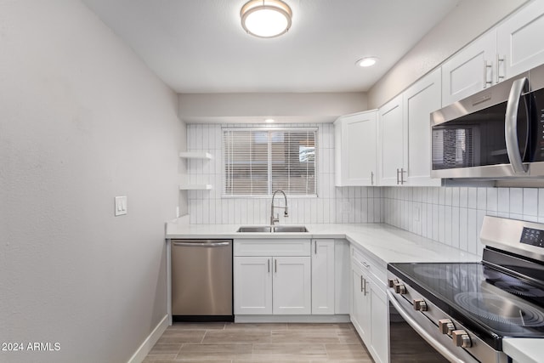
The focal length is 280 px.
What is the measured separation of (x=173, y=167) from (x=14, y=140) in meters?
1.87

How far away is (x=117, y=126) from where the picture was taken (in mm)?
1873

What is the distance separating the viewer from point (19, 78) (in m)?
1.12

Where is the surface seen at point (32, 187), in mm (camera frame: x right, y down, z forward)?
(-1022, 25, 1183)

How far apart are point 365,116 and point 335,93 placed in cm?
49

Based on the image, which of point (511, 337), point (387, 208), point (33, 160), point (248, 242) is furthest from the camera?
point (387, 208)

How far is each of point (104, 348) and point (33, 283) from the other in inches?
30.5

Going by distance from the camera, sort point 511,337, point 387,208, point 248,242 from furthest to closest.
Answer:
1. point 387,208
2. point 248,242
3. point 511,337

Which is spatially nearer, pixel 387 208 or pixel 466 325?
pixel 466 325

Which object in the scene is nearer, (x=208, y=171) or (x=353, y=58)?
(x=353, y=58)

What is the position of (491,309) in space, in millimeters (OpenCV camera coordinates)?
(836, 489, 1054)

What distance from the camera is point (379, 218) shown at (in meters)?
3.36

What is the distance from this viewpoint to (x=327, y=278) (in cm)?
274

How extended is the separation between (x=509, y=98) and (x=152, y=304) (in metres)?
2.73

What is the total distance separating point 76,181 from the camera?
1.46m

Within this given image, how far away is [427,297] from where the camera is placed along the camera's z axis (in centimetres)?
122

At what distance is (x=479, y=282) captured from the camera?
1.34 meters

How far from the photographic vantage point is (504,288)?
1.26 metres

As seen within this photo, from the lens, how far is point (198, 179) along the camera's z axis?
343cm

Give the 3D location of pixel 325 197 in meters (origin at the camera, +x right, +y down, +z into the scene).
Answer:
(0.67, 0.20, 3.43)

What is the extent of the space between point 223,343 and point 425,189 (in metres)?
2.21

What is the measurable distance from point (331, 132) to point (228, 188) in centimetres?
147

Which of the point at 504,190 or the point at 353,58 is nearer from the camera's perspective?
the point at 504,190
